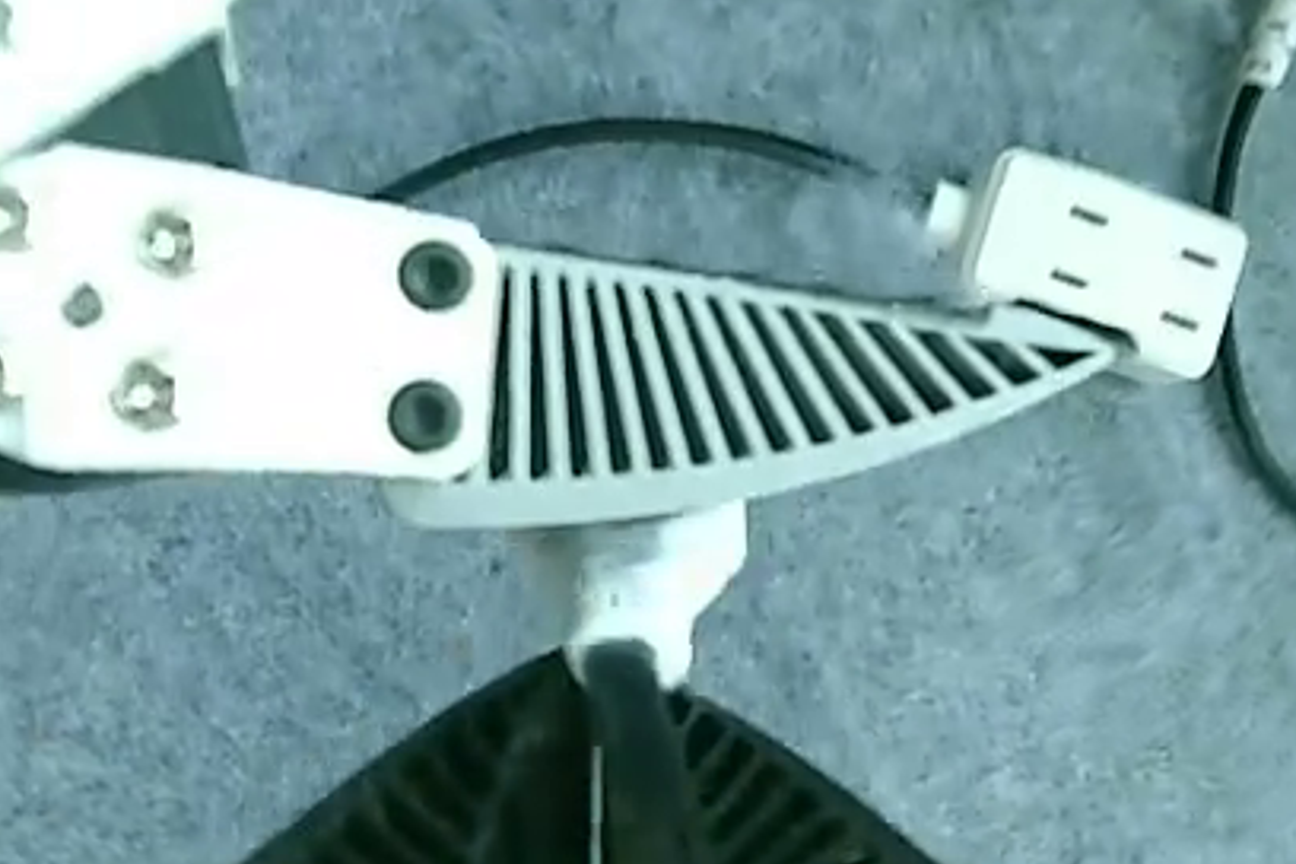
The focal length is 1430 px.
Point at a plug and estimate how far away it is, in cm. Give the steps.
Location: (1059, 236)
Endpoints: (933, 207), (1228, 315)
Apparent span = √((1228 - 933)² + (315 - 207)²) = 314 px
Physical span ≈ 5.6 cm
Distance from the camera = focal length × physical span / apparent span = 1430 × 5.6 / 314 = 25.5 cm
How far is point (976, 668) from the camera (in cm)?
27.6
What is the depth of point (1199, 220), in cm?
25.4
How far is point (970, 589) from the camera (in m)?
0.274
